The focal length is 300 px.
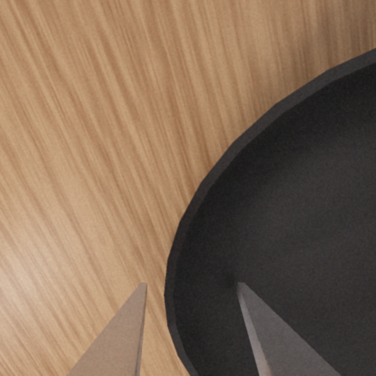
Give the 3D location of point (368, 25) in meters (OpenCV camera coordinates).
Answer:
(0.059, -0.053, 0.101)

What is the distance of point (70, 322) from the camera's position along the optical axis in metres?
0.15

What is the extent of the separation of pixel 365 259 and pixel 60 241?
0.13 metres

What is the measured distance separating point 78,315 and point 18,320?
31mm

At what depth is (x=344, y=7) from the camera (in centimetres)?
9.9

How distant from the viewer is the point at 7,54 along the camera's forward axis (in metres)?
0.10

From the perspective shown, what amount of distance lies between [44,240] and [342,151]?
127 mm

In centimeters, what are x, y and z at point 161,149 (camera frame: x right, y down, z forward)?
(-1.1, -1.5, 11.5)

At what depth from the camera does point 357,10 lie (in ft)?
0.33

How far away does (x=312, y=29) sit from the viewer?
101 millimetres

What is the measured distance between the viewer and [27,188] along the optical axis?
4.69 inches

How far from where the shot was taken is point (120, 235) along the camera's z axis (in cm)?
12.8

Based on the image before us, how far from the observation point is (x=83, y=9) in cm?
9.6

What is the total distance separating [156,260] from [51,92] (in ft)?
0.27

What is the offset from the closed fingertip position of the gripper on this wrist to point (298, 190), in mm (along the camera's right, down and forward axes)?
(41, -40, -6)

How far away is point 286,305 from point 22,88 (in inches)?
5.62

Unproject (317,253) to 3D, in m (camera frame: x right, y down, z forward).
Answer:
(0.054, 0.028, 0.128)

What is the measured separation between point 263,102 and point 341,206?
0.170 ft

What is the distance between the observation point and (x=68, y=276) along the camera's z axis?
0.14 metres
